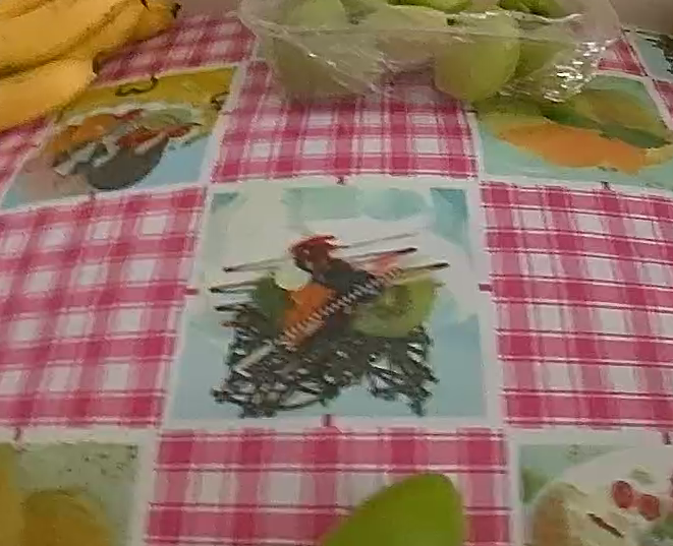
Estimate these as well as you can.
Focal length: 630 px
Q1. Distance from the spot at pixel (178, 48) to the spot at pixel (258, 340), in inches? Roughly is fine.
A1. Roughly 10 inches

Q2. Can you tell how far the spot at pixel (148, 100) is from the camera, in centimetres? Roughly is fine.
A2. Roughly 36 centimetres

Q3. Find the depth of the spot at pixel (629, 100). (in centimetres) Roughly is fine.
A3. Roughly 33 centimetres

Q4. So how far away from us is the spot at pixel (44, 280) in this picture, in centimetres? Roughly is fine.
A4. Roughly 27 centimetres

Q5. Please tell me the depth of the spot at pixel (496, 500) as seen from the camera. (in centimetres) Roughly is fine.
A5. Roughly 19 centimetres

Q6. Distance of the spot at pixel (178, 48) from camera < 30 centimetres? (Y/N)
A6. N

